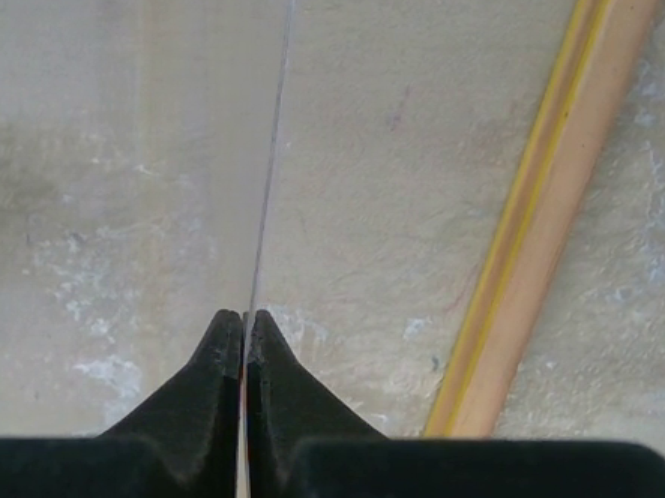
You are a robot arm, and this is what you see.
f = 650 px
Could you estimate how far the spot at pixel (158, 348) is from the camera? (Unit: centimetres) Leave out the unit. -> 28.0
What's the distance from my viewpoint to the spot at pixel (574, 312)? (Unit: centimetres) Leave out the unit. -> 26.3
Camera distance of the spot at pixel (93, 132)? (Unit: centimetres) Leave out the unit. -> 26.2
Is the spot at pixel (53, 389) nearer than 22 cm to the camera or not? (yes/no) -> No
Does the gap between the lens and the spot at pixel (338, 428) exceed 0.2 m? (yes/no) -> No
